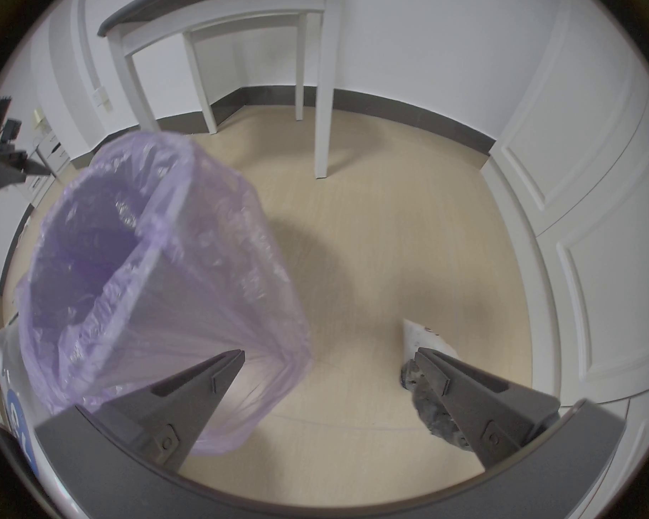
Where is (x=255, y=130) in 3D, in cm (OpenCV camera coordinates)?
(-24.8, -45.8, 55.3)

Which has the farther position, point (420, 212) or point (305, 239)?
point (420, 212)

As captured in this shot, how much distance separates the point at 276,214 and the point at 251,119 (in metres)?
0.545

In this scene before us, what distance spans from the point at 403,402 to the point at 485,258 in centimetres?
37.8

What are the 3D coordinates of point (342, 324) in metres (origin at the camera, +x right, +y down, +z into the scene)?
(0.029, 0.104, 0.285)

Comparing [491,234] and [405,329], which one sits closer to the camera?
[405,329]

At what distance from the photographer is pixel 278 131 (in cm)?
54.8

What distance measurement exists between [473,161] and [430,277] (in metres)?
0.663

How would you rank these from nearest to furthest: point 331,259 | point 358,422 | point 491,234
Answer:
point 358,422, point 331,259, point 491,234

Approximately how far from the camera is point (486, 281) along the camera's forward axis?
332 millimetres

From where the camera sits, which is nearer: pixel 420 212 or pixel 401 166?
pixel 420 212

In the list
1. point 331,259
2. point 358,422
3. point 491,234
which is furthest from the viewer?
point 491,234

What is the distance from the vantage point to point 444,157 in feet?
1.825

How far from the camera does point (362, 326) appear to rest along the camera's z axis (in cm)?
28.4

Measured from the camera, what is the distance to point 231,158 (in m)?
0.471

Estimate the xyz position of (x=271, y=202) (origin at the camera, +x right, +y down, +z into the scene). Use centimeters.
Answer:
(-11.9, -12.7, 39.2)

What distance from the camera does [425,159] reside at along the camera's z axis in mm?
530

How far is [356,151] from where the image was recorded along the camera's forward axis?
510 millimetres

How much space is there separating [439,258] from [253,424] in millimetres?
452

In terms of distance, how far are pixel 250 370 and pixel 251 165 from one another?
0.480m

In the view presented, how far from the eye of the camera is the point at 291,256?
335 mm

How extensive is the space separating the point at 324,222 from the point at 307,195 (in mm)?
87

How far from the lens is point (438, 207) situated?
1.387ft
